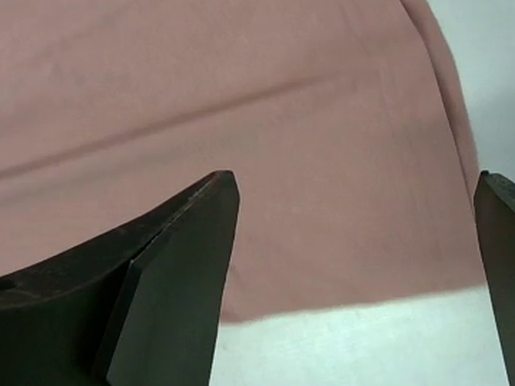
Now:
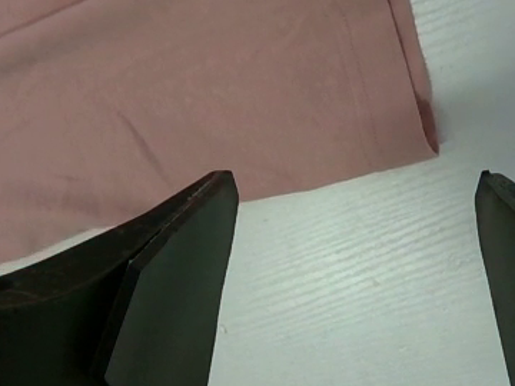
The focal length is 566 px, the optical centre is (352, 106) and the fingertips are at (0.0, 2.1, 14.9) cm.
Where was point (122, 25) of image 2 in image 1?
[212, 145]
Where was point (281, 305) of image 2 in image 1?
out of view
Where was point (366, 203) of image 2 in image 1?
[426, 320]
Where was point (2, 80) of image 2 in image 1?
[93, 183]
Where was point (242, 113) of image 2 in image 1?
[317, 232]
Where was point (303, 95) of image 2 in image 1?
[375, 219]
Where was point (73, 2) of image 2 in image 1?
[168, 120]
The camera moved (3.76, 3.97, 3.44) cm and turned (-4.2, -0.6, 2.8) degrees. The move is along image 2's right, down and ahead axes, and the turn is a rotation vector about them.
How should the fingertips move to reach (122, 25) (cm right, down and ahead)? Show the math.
Match in image 1: (212, 145)
Lens distortion: small
Without the rotation = (212, 145) rotated by (4.2, 0.6, -2.8) degrees = (220, 110)
Disparity in x = 220 - 122 = 98 px
Pixels from centre = 220 - 352 = -132 px
Depth = (focal length * move right - pixels from centre * move ahead) / disparity = (566 * 3.76 - (-132) * 3.44) / 98 = (2128.16 - (-454.08)) / 98 = 2582.24 / 98 = 26.3 cm
Right of the camera = (x - centre x) * depth / focal length = (122 - 352) * 26.3 / 566 = -10.7 cm
Down from the camera = (y - centre y) * depth / focal length = (25 - 106) * 26.3 / 566 = -3.8 cm
From the fingertips = (right, down, depth) - fingertips = (-10.7, -3.8, 26.3) - (0.0, 2.1, 14.9) = (-10.7, -5.9, 11.4) cm
Would the fingertips close on that exact spot? no
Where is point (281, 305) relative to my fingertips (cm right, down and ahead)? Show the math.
Match in image 1: out of view, so can't triangulate
Estimated depth: about 26.2 cm
Right of the camera = (x - centre x) * depth / focal length = (281 - 352) * 26.2 / 566 = -3.3 cm
Down from the camera = (y - centre y) * depth / focal length = (305 - 106) * 26.2 / 566 = 9.2 cm
From the fingertips = (right, down, depth) - fingertips = (-3.3, 9.2, 26.2) - (0.0, 2.1, 14.9) = (-3.3, 7.1, 11.3) cm
Would the fingertips close on that exact spot? no
